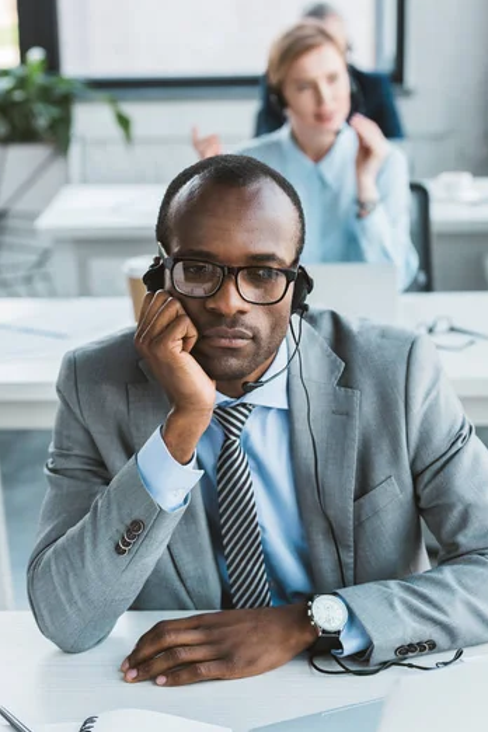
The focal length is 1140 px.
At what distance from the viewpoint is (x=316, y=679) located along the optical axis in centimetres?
116

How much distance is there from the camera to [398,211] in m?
3.10

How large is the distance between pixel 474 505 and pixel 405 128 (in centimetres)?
420

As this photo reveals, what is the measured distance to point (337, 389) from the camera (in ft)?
4.61

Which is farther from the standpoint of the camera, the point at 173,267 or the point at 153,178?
the point at 153,178

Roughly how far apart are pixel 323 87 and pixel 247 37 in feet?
8.20

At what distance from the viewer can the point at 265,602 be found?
1.41m

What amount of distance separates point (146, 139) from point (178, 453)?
4.28m

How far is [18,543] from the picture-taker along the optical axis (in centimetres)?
308

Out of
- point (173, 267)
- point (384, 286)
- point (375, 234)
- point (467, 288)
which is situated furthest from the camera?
point (467, 288)

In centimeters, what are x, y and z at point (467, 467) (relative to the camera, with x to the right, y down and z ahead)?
(26, 12, 135)

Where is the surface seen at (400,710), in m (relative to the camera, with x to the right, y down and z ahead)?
(0.10, 0.23, 0.76)

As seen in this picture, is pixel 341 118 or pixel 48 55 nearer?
pixel 341 118

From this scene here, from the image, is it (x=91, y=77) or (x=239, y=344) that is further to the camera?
(x=91, y=77)

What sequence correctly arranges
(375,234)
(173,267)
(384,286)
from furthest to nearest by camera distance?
(375,234) > (384,286) > (173,267)

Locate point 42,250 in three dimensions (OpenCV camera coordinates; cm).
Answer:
(-99, -57, 563)

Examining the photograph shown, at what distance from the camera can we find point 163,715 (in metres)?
1.03

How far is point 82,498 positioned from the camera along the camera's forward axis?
1367mm

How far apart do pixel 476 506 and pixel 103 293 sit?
3.84 m

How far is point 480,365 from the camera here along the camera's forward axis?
2.14 m

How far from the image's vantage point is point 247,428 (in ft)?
4.64

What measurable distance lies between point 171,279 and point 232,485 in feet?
0.86

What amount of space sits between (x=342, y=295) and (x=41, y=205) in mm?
3667
